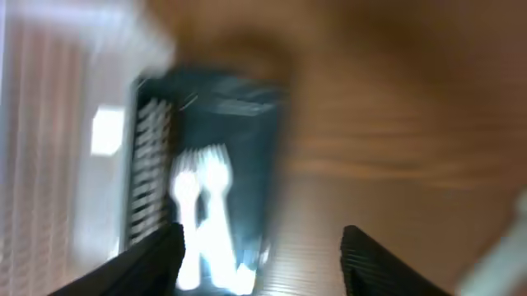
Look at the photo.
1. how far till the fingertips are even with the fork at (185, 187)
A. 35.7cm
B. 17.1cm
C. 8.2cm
B
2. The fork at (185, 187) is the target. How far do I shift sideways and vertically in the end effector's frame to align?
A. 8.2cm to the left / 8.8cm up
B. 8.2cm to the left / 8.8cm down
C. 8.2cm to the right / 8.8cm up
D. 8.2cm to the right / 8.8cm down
B
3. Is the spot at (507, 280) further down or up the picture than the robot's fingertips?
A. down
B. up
A
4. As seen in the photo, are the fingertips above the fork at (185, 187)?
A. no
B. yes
A
